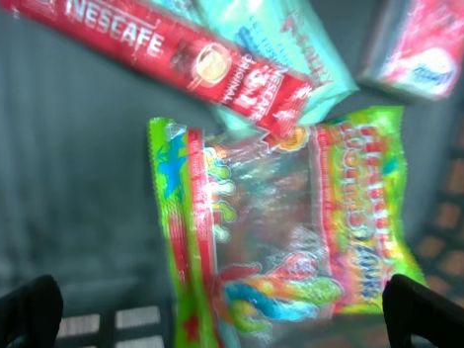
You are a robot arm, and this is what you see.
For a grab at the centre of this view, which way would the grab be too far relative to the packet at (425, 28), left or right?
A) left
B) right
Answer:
A
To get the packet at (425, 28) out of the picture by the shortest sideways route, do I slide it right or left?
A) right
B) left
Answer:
A
